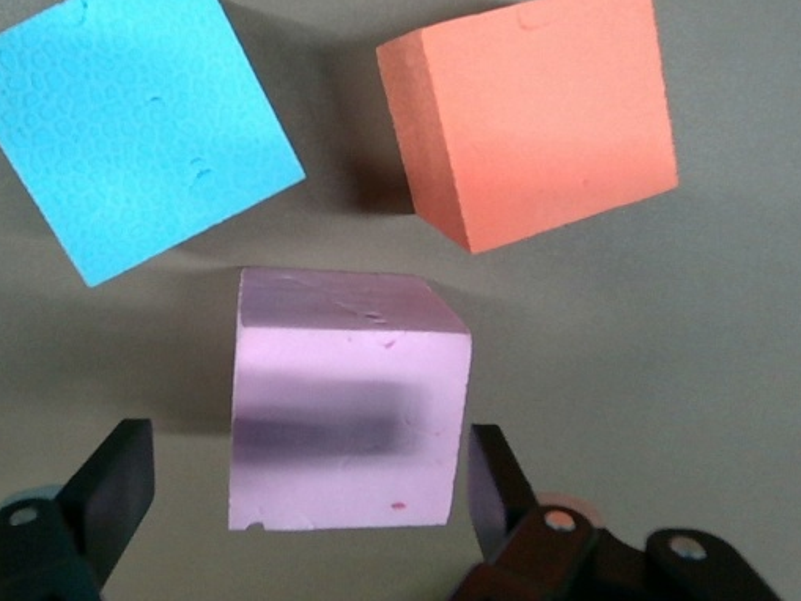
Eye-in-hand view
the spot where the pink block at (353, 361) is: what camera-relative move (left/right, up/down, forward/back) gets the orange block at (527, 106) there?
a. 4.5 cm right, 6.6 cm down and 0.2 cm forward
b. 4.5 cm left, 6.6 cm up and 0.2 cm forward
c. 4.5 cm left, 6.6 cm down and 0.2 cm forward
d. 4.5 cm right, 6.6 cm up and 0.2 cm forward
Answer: c. 4.5 cm left, 6.6 cm down and 0.2 cm forward
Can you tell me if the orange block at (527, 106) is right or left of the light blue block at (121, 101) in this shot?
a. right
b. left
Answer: a. right
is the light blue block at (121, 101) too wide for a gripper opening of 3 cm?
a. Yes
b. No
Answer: a. Yes
